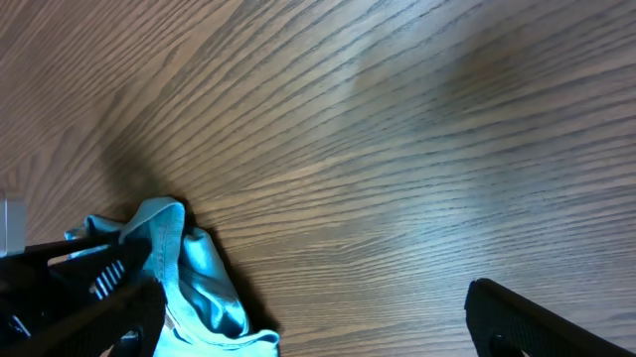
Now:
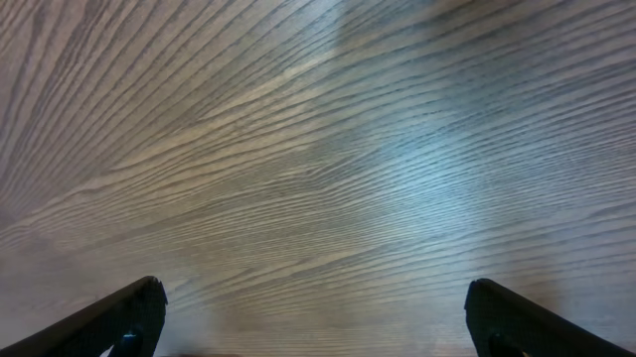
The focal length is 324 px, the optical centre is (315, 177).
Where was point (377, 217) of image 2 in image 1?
[399, 295]
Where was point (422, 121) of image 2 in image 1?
[448, 214]
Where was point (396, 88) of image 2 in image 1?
[425, 184]
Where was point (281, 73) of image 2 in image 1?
[323, 160]
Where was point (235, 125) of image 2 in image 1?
[273, 198]
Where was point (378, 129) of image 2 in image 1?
[406, 216]
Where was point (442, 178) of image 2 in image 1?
[464, 266]
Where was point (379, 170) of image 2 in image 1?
[404, 252]
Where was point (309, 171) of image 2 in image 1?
[338, 245]
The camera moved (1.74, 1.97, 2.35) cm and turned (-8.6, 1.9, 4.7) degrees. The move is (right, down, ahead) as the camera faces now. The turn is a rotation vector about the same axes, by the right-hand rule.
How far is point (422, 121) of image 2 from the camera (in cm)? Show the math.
In image 1: (448, 214)
Lens distortion: small
With the camera's turn undone = (448, 214) rotated by (8.6, -1.9, -4.7) degrees = (436, 155)
Disparity in y = 155 - 121 = 34 px
Pixels from centre = 155 - 177 = -22 px
Depth = (focal length * move down - pixels from centre * move ahead) / disparity = (324 * 1.97 - (-22) * 2.35) / 34 = (638.28 - (-51.7)) / 34 = 689.98 / 34 = 20.3 cm
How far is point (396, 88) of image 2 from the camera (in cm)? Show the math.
In image 1: (425, 184)
Lens distortion: small
With the camera's turn undone = (425, 184) rotated by (8.6, -1.9, -4.7) degrees = (412, 127)
Disparity in y = 127 - 88 = 39 px
Pixels from centre = 127 - 177 = -50 px
Depth = (focal length * move down - pixels from centre * move ahead) / disparity = (324 * 1.97 - (-50) * 2.35) / 39 = (638.28 - (-117.5)) / 39 = 755.78 / 39 = 19.4 cm
